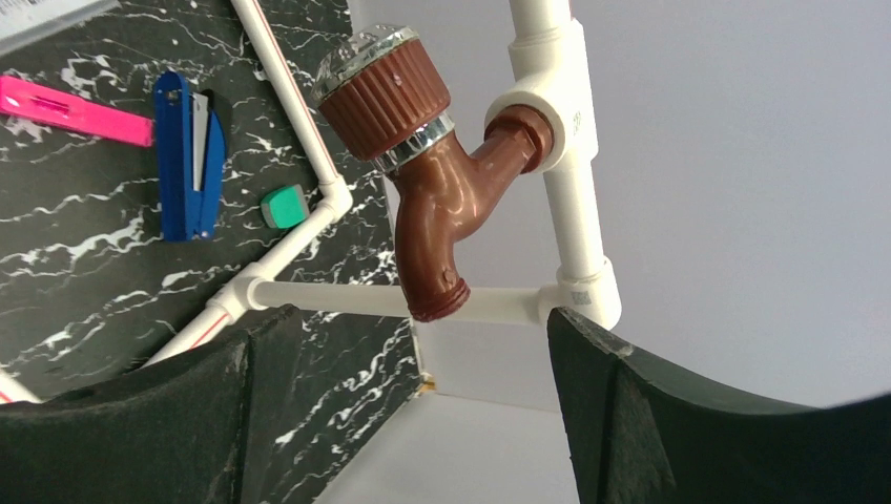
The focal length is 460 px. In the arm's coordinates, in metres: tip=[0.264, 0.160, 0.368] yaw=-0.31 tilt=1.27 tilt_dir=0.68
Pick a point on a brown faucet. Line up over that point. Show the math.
Brown faucet: pixel (381, 93)
Where the gripper would land: (422, 310)
Offset right in the picture ≈ -0.027 m
Offset up in the picture ≈ 0.062 m
Picture right, in the arm's axes = (cos(yaw), sin(yaw)) = (cos(-0.31), sin(-0.31)) = (0.952, -0.305)
Picture up, in the arm's axes = (-sin(yaw), cos(yaw)) = (0.305, 0.952)
Move = offset right × picture right + offset up × picture up = -0.027 × (0.952, -0.305) + 0.062 × (0.305, 0.952) = (-0.007, 0.067) m
New position = tip + move = (0.264, 0.160) + (-0.007, 0.067) = (0.257, 0.227) m
Length of the move = √((-0.007)² + 0.067²) = 0.067 m
Lined up before moving (within 0.02 m)? 0.067 ≥ 0.02, so no
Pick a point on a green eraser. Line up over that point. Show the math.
Green eraser: pixel (283, 205)
Where the gripper would land: (422, 310)
Offset right in the picture ≈ 0.239 m (measured parallel to the ground, though from here the point appears left of the landing spot)
Offset up in the picture ≈ 0.096 m
Picture right, in the arm's axes = (cos(yaw), sin(yaw)) = (cos(-0.31), sin(-0.31)) = (0.952, -0.305)
Picture up, in the arm's axes = (-sin(yaw), cos(yaw)) = (0.305, 0.952)
Move = offset right × picture right + offset up × picture up = 0.239 × (0.952, -0.305) + 0.096 × (0.305, 0.952) = (0.257, 0.018) m
New position = tip + move = (0.264, 0.160) + (0.257, 0.018) = (0.521, 0.178) m
Length of the move = √(0.257² + 0.018²) = 0.258 m
Lined up before moving (within 0.02 m)? 0.258 ≥ 0.02, so no
